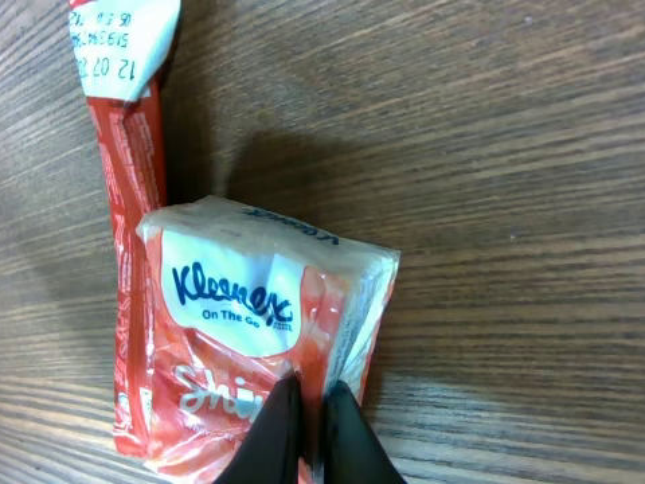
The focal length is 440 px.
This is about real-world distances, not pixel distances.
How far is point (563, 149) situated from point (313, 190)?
51 millimetres

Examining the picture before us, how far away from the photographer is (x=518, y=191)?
0.083 metres

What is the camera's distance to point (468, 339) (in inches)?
3.70

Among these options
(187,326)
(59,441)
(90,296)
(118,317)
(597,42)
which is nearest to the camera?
(597,42)

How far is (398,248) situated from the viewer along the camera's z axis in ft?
0.316

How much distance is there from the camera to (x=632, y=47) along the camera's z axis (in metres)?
0.070

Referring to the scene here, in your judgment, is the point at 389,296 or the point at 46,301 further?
the point at 46,301

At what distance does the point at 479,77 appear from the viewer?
0.081 m

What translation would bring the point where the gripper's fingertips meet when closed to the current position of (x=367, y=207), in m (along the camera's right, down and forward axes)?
(0.012, -0.042, 0.003)

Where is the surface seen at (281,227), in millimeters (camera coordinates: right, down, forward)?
(-9, -3, 96)

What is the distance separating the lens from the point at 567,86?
0.248 ft

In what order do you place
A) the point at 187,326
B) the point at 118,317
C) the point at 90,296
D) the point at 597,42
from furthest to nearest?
the point at 90,296 → the point at 118,317 → the point at 187,326 → the point at 597,42

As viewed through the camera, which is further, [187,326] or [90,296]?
[90,296]

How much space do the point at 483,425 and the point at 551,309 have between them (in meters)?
0.031

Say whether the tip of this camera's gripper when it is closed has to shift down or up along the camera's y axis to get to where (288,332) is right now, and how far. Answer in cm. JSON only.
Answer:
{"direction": "up", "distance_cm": 1.7}

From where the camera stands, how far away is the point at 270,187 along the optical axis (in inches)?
4.25

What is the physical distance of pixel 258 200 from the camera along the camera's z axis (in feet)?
0.362

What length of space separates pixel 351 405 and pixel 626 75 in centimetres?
7.2

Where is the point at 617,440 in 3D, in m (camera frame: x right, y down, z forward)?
(0.057, 0.038, 0.085)

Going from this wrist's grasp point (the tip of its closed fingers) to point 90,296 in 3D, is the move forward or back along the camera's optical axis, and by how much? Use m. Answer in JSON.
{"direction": "forward", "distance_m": 0.059}

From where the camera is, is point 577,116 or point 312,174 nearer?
point 577,116

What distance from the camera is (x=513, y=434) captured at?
0.094 m

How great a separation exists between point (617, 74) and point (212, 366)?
94 mm

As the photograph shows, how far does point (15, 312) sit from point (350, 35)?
17.9cm

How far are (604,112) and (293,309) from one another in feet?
0.209

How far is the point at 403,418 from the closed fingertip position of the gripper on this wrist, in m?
0.026

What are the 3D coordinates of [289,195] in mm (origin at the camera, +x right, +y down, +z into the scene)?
(-8, -11, 106)
